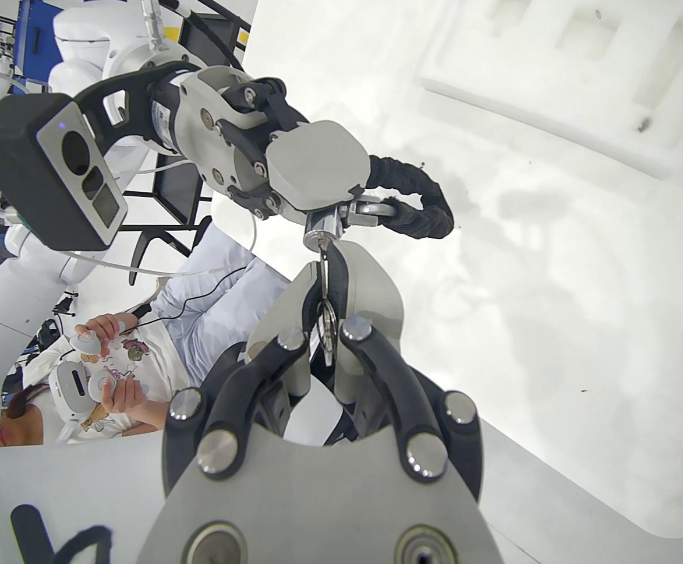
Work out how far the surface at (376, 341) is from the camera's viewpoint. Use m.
0.081 m
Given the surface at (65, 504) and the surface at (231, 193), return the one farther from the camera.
the surface at (65, 504)
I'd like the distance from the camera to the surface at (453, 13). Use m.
0.316 m
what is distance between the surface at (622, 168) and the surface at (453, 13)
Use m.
0.280 m
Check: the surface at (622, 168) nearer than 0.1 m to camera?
no
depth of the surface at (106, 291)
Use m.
2.604 m
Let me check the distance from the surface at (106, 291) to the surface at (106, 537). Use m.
3.190 m
